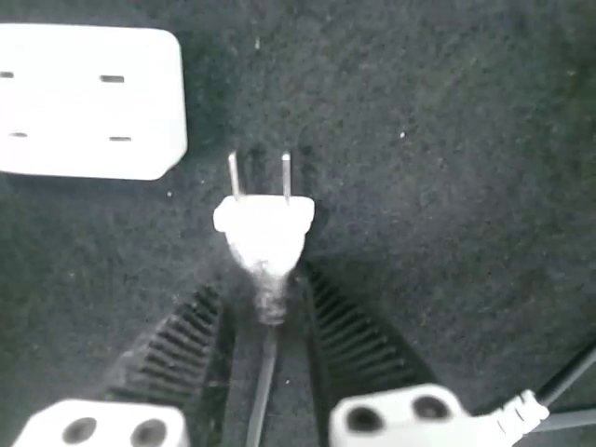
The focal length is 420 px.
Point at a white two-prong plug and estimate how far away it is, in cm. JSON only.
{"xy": [265, 228], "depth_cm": 10.8}
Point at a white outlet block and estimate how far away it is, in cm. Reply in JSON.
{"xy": [91, 95], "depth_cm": 8.4}
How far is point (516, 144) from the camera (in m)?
0.106
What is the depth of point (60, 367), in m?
0.141
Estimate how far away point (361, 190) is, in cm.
11.2
